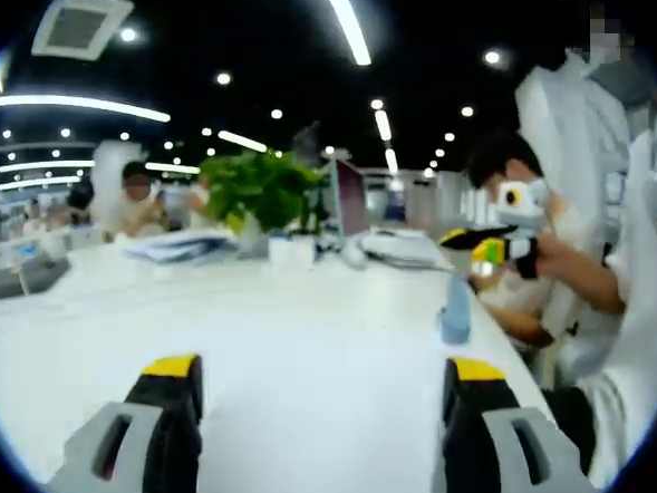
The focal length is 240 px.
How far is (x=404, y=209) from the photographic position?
568.4cm

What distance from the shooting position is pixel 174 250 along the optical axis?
48.4cm

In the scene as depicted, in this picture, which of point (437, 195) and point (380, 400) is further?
point (437, 195)

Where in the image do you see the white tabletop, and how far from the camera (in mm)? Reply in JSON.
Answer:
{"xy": [266, 342], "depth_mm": 197}

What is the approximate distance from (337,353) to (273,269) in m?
0.295

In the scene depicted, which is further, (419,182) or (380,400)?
(419,182)

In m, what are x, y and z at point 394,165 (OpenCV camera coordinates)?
(1.599, -1.980, 5.397)

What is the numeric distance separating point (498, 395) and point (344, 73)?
148.79 inches

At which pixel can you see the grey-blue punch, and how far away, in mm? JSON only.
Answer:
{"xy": [455, 308], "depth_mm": 193}

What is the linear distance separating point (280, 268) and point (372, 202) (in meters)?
5.683

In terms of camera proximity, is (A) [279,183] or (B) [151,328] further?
(A) [279,183]

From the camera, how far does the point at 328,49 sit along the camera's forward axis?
2267mm

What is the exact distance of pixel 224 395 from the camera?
4.88 inches

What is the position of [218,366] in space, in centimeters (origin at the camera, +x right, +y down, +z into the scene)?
(-8.7, 9.3, 15.4)

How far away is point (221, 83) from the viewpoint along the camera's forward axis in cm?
283.9

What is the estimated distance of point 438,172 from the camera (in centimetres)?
527.0

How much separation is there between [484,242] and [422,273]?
21.8cm

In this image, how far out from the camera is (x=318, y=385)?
0.146 metres

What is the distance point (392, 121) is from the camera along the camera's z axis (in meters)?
4.157
